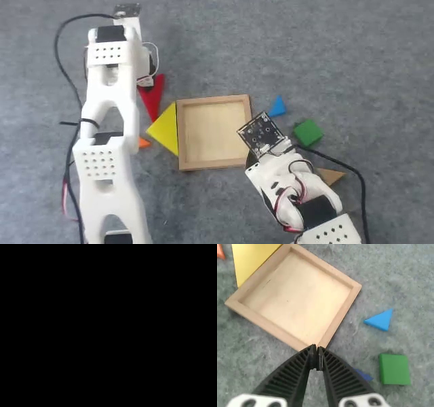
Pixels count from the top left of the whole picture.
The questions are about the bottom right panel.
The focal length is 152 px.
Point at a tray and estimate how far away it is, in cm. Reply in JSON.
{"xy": [356, 288], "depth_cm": 21.1}
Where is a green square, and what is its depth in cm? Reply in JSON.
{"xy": [394, 368], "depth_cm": 18.4}
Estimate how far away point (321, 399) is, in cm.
16.6
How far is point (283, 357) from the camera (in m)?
0.17
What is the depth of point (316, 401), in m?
0.17
